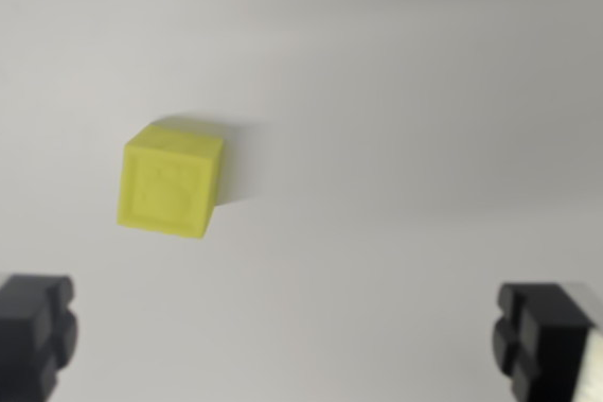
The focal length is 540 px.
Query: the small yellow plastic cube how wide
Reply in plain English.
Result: The small yellow plastic cube measures 0.058 m across.
